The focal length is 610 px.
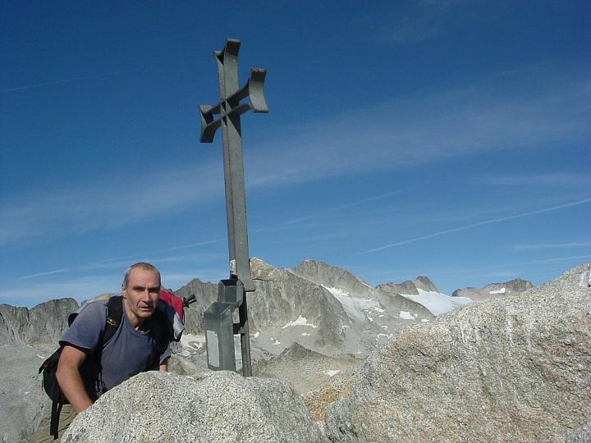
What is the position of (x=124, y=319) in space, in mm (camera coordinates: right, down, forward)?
(-1425, 817, 5066)

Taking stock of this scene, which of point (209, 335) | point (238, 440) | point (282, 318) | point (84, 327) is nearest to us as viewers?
point (238, 440)

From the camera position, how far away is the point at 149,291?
4941mm

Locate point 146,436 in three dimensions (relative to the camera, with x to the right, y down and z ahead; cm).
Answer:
(-94, 136, 386)

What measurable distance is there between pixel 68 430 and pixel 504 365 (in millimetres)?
3145

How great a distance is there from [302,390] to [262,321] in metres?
68.0

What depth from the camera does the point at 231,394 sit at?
4.19 meters

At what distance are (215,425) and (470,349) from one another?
6.53 ft

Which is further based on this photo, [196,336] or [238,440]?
[196,336]

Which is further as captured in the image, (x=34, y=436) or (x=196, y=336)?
(x=196, y=336)

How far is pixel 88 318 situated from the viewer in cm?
485

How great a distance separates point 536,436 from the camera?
437 cm

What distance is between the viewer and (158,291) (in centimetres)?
502

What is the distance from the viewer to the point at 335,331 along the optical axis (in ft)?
244

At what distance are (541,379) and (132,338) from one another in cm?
324

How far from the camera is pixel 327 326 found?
7431cm

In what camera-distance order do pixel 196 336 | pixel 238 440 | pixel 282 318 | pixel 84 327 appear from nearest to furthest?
1. pixel 238 440
2. pixel 84 327
3. pixel 196 336
4. pixel 282 318

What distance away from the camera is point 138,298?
16.2 feet

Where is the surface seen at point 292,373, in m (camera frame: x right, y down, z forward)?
(-0.07, 3.53, 14.10)

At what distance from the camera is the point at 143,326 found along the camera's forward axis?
17.3ft

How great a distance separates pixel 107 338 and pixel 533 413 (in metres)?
3.33

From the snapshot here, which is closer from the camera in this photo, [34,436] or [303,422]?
[303,422]

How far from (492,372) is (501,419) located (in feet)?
1.14
